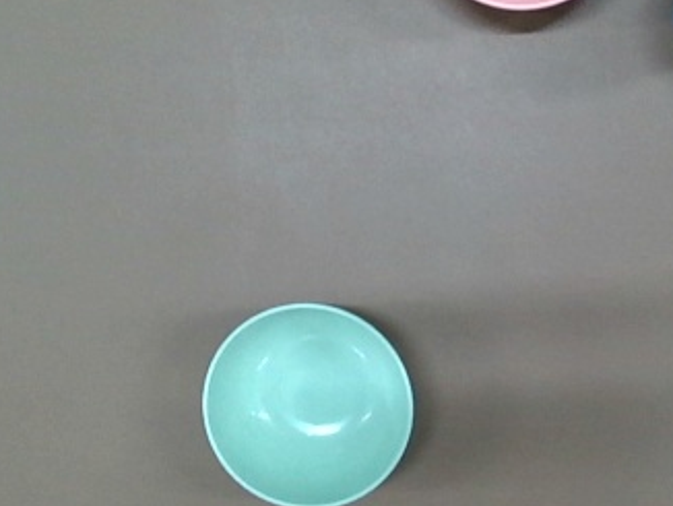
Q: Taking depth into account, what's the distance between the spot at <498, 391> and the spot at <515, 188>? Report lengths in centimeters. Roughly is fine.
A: Roughly 14cm.
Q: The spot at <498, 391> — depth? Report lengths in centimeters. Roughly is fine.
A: Approximately 55cm.
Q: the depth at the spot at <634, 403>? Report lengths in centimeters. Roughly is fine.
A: Looks like 54cm.
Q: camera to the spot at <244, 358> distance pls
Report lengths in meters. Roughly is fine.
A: Approximately 0.55m.
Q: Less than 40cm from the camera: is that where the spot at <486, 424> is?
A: No.
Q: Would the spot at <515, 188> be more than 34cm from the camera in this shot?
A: Yes.
